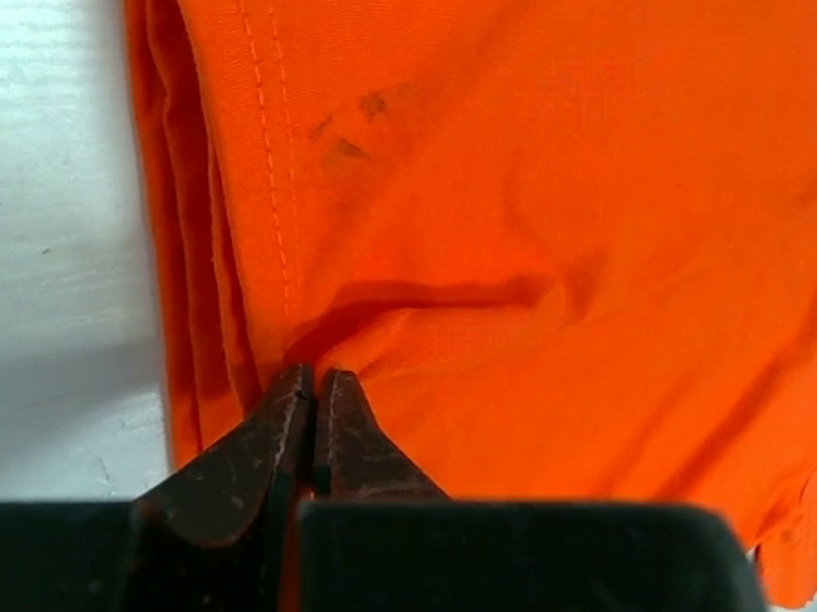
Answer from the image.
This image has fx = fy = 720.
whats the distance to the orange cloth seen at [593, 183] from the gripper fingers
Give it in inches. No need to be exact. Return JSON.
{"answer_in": 5}

